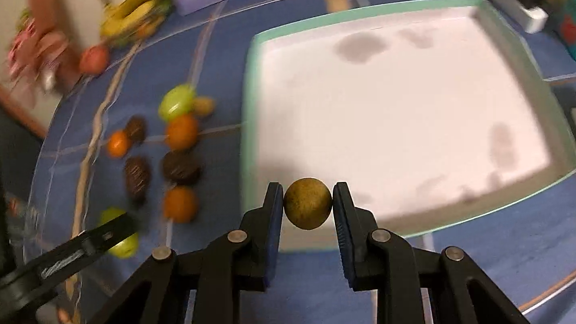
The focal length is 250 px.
estimated width of the small yellow-brown round fruit located at [307, 199] (inches): 1.0
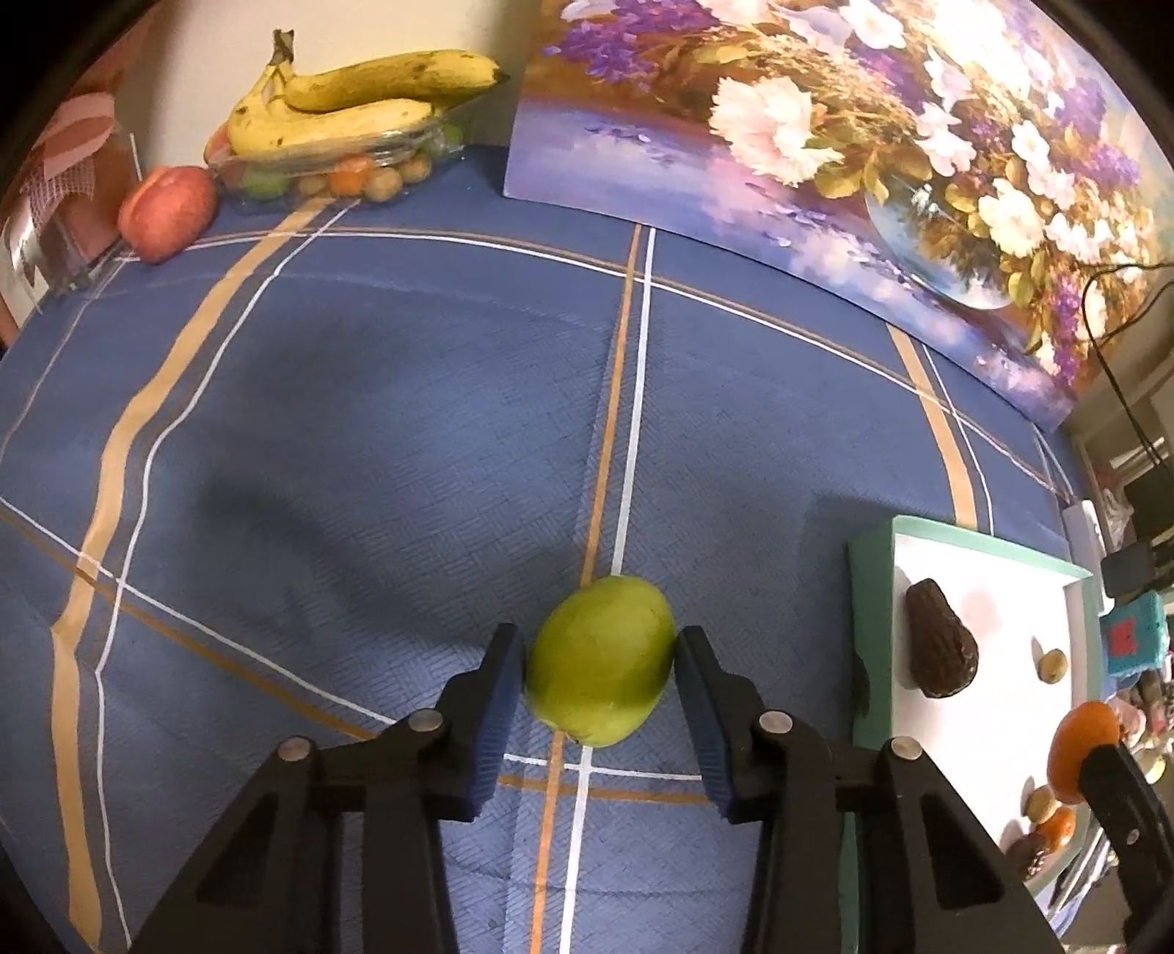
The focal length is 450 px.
estimated width of the green fruit located at [601, 657] (inches): 1.4
